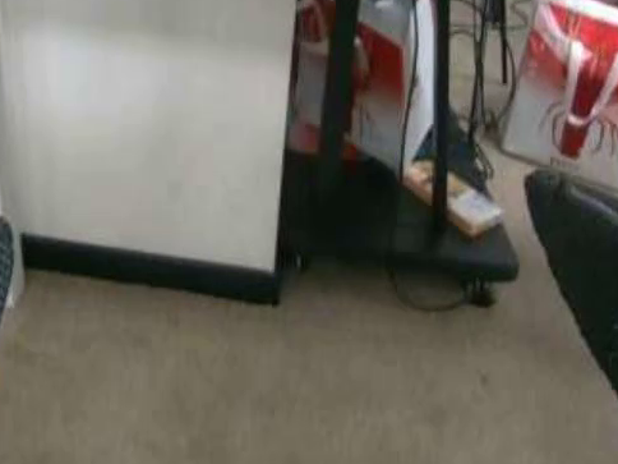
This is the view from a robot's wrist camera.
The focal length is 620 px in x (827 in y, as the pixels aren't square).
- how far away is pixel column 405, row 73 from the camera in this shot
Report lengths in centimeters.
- About 108.0 cm.
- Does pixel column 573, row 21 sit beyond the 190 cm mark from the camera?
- No.
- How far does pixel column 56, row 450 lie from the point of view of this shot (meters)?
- About 0.791 m.
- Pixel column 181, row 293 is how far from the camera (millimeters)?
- About 1045 mm.
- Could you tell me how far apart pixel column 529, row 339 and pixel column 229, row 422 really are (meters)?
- About 0.537 m.
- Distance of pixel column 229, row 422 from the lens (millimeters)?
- About 874 mm.
